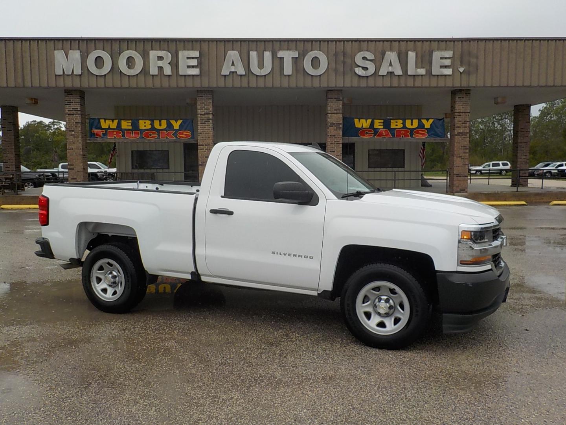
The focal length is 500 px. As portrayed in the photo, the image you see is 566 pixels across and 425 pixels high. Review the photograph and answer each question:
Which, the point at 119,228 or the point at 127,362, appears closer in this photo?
the point at 127,362

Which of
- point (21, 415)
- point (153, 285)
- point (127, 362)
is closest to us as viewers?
point (21, 415)

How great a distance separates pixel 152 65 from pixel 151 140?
305cm

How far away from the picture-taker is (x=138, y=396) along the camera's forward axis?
3.71m

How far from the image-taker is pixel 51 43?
1722 cm

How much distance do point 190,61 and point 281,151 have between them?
13.5m

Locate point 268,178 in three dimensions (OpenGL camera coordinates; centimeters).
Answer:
(-15, 35, -509)

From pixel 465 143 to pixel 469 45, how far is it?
346 cm

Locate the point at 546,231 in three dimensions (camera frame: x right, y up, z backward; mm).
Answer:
(6136, -452, -11727)

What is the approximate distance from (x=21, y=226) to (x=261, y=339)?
34.4 feet

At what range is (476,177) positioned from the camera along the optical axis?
46.1 meters

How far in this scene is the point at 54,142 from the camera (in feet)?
206

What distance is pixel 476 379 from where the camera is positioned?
397 centimetres

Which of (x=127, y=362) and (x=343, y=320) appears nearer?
(x=127, y=362)

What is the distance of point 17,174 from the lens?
2108 cm

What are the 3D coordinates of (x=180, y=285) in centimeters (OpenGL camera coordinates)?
(-142, -101, -695)

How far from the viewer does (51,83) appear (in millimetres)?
17484

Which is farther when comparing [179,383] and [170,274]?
[170,274]

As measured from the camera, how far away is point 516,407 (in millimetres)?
3525

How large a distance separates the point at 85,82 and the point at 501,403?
17.3 meters

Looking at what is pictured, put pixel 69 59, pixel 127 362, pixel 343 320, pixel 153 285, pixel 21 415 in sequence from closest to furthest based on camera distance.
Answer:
pixel 21 415, pixel 127 362, pixel 343 320, pixel 153 285, pixel 69 59

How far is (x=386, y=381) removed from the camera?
155 inches

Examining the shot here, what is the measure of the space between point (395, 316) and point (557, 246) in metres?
6.80
